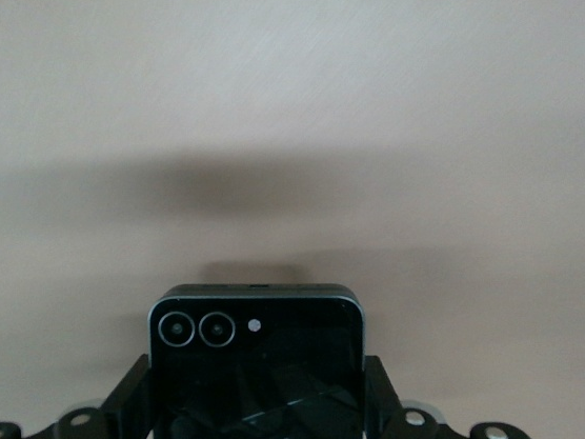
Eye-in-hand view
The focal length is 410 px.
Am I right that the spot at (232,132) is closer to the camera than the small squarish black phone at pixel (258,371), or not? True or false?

false

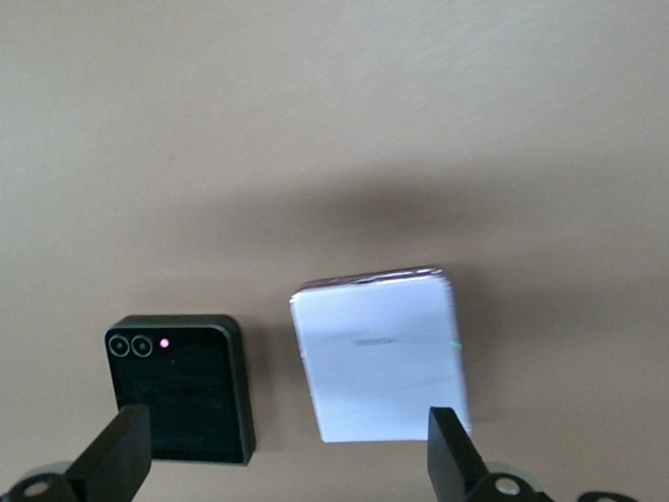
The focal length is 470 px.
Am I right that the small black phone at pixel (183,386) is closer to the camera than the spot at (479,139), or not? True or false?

false

